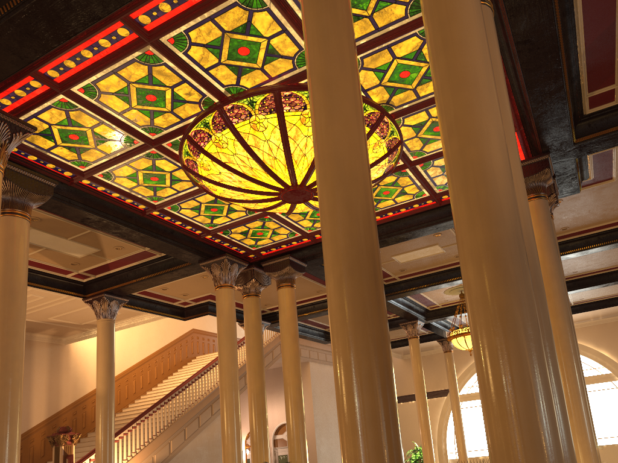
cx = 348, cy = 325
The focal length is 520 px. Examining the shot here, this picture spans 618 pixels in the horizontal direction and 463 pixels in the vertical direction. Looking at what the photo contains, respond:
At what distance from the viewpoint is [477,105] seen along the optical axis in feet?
9.37

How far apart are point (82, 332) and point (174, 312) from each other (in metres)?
3.90

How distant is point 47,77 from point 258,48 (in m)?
2.15

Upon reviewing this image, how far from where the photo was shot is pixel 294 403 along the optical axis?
9.59 metres

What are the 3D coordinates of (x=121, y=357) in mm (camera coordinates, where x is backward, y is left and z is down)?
(-17537, 7629, 1101)

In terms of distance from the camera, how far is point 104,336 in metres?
10.9

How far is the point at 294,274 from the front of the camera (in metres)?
10.2

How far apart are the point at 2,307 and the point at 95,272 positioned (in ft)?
16.1

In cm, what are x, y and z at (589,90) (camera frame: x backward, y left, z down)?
(-652, -294, -291)

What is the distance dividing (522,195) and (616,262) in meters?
12.0

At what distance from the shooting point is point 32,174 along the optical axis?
20.9 feet

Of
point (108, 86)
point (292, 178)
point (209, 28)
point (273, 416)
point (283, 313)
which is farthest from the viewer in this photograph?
point (273, 416)

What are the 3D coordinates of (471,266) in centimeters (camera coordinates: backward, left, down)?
(-273, -63, -31)

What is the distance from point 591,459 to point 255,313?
6495 millimetres

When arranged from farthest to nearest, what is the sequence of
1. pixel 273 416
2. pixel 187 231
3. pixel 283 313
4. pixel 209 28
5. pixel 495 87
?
pixel 273 416, pixel 283 313, pixel 187 231, pixel 209 28, pixel 495 87

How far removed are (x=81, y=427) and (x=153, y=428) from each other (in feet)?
12.8

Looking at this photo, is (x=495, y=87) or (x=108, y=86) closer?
(x=495, y=87)

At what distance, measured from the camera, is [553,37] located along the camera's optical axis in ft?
16.8

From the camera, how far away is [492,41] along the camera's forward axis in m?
3.85

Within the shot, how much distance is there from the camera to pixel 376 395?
2.88 meters

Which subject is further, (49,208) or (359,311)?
(49,208)

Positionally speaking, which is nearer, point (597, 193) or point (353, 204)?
point (353, 204)

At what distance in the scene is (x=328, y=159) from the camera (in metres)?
3.21
